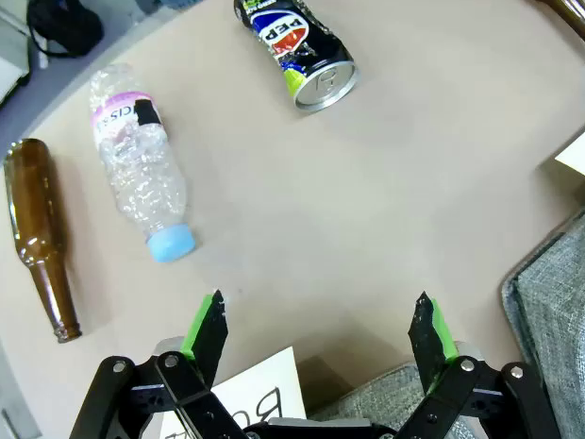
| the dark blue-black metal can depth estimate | 212 mm |
